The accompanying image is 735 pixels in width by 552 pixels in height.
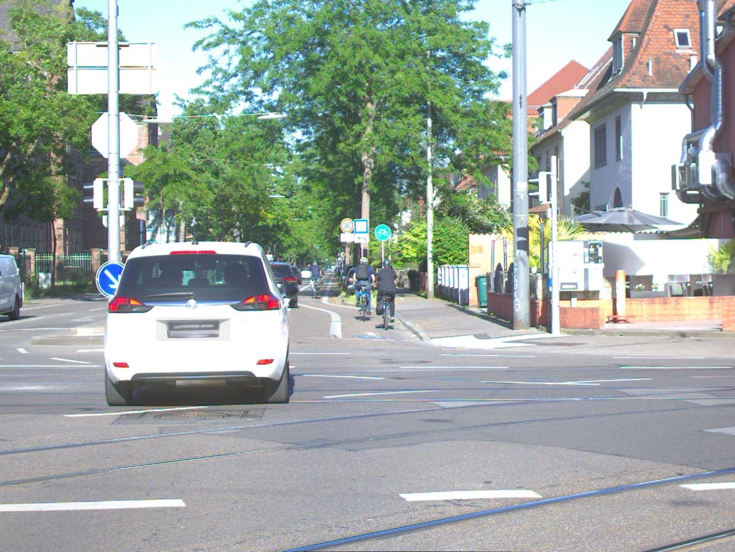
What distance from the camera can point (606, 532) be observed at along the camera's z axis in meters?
8.83

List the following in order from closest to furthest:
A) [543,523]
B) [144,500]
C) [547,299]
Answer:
1. [543,523]
2. [144,500]
3. [547,299]

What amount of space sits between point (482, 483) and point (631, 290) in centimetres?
2247

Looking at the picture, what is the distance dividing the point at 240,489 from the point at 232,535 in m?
1.64

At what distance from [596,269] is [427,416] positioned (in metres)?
18.2

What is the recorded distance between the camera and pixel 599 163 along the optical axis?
70.6 meters

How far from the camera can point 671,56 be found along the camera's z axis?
55286 mm

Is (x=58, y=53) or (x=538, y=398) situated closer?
(x=538, y=398)

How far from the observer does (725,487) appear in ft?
34.7

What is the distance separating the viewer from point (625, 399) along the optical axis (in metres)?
16.7

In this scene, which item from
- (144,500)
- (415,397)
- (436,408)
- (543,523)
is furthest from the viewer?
(415,397)

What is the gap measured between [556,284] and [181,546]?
2517 centimetres

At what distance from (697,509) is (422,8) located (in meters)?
55.0

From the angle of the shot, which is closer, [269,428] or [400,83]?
[269,428]

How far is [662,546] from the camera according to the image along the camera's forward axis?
8.37 metres

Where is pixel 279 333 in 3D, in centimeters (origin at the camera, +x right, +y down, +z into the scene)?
(-82, 54, 1484)

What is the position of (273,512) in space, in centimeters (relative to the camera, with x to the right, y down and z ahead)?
(-55, 138, 927)

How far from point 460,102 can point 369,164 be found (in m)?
16.8

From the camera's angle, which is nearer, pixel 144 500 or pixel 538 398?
pixel 144 500

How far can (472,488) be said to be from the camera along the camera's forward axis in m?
10.4

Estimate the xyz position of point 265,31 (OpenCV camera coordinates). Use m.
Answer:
(-4.26, -10.13, 65.71)

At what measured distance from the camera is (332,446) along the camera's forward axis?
41.2 feet

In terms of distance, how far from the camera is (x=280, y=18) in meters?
66.9
